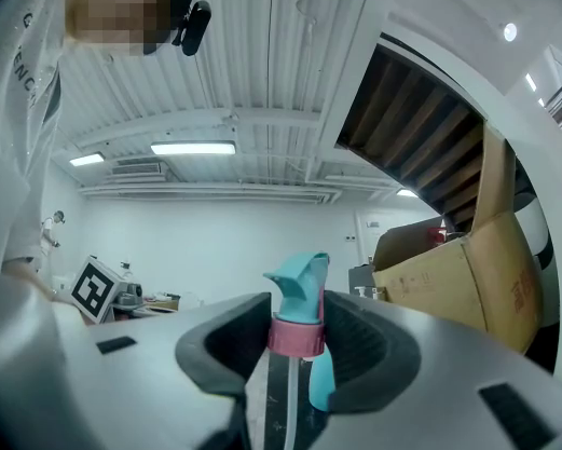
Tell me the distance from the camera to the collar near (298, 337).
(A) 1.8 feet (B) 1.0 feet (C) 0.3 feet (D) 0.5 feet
(C) 0.3 feet
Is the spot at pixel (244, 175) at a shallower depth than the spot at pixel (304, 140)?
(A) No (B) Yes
(A) No
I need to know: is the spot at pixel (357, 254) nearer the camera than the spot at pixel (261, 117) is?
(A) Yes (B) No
(B) No
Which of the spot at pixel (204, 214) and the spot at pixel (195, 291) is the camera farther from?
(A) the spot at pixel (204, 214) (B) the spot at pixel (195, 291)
(A) the spot at pixel (204, 214)
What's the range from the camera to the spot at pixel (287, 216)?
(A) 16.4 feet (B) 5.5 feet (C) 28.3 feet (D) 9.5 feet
(D) 9.5 feet
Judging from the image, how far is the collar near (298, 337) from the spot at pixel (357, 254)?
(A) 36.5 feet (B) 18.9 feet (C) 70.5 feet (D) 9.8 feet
(D) 9.8 feet
